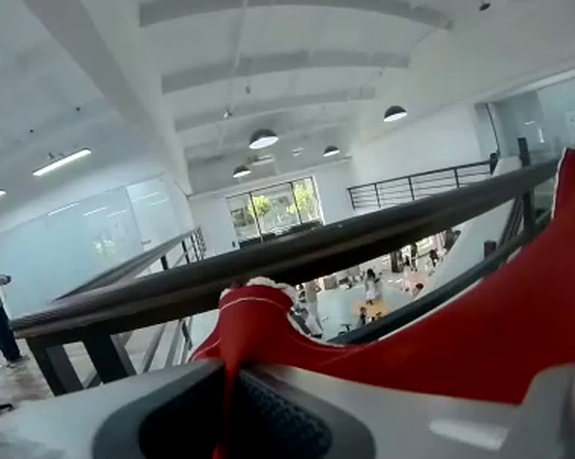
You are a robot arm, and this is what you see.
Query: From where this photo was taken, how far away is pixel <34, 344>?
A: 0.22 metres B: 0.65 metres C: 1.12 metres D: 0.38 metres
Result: A
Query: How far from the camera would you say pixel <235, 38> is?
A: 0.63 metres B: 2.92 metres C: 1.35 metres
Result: B
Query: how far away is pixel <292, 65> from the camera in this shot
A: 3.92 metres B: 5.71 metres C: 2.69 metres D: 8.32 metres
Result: A
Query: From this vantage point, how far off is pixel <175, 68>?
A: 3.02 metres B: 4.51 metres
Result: A
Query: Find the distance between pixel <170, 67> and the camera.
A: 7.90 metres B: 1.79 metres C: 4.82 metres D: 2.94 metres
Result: D
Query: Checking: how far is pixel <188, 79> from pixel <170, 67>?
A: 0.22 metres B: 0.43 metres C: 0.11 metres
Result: B
